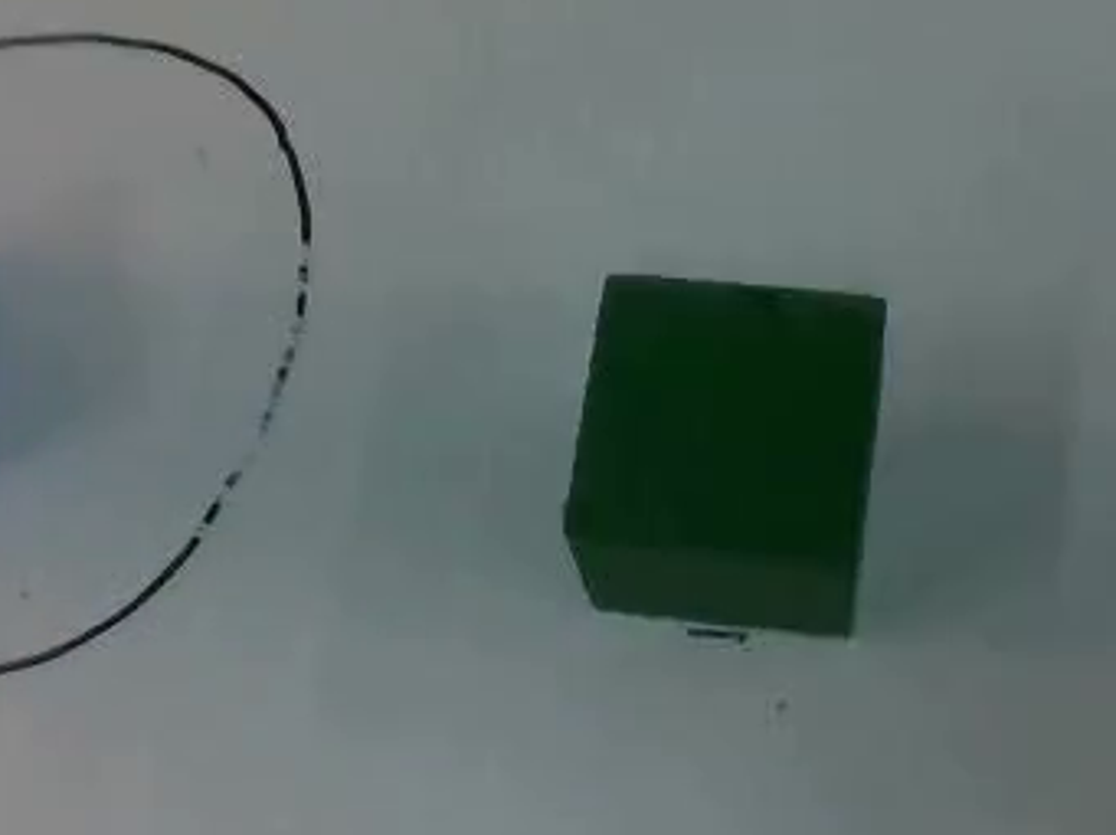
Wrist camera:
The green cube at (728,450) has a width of 48 mm.
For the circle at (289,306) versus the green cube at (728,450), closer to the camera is the green cube.
